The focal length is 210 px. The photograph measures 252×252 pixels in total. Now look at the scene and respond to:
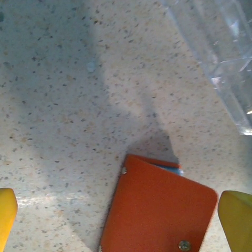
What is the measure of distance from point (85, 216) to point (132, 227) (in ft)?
0.135

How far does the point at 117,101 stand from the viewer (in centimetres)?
16.9

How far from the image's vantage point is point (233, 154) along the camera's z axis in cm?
26.0

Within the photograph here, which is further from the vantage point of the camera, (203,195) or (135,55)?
(135,55)

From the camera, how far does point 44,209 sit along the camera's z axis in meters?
0.156

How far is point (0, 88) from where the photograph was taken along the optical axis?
0.126 metres

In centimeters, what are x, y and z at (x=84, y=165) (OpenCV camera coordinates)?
(-3.4, 3.2, 16.6)

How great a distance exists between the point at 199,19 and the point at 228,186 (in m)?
0.203

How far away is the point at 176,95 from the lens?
198mm

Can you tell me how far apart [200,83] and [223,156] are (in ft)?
0.326

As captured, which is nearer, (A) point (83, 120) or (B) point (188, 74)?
(A) point (83, 120)

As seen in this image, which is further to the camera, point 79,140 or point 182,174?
point 182,174

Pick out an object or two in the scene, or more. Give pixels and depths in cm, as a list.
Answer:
- wallet (156, 210): 16.0 cm

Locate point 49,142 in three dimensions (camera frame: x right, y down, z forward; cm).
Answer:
(-5.7, 1.3, 14.8)

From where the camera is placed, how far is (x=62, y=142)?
0.153 meters

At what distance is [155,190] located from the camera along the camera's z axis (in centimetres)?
16.3

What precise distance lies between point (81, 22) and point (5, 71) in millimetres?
63

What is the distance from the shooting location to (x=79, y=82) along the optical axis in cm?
15.1
